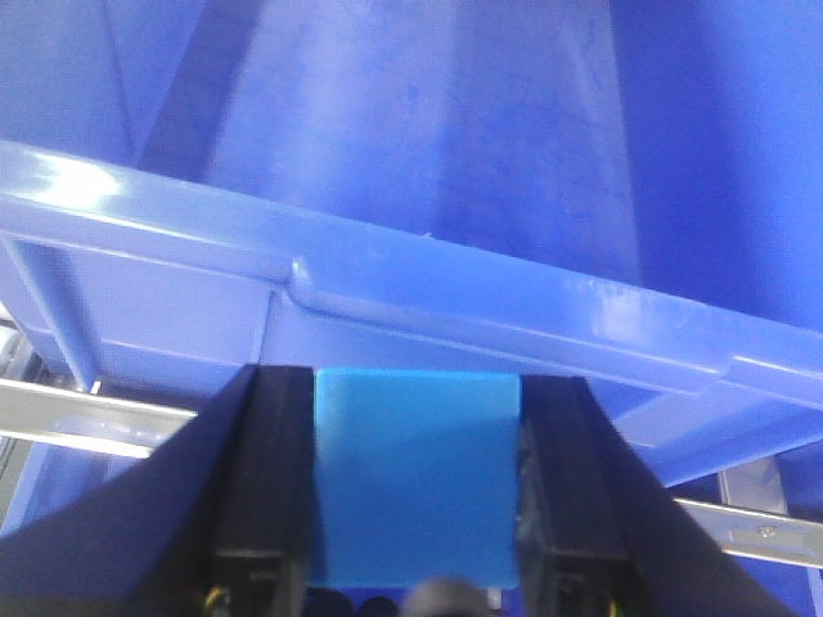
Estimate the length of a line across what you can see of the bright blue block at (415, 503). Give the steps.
Physical span: about 3.4 cm
Edge pixels: (414, 584), (418, 371)
Apparent span = sqrt((418 - 414)^2 + (584 - 371)^2) = 213 px
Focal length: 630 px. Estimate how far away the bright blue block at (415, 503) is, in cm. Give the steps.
Depth = focal length * physical span / apparent span = 630 * 3.4 / 213 = 10.1 cm
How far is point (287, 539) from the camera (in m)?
0.078
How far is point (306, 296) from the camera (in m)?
0.160
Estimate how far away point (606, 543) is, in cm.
7.4
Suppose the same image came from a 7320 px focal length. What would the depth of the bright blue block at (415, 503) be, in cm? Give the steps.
Depth = focal length * physical span / apparent span = 7320 * 3.4 / 213 = 116.8 cm
